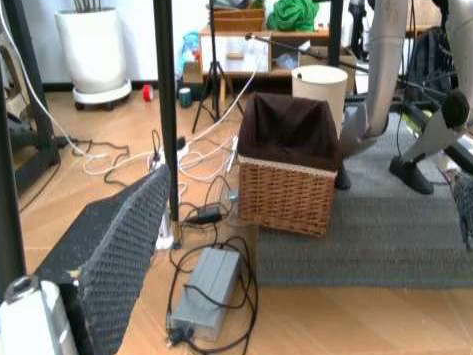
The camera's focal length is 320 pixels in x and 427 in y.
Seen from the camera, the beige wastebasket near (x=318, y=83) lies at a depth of 1.303 m.
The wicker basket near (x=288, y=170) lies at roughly 0.963 m from the camera.
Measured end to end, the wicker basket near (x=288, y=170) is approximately 0.292 m.
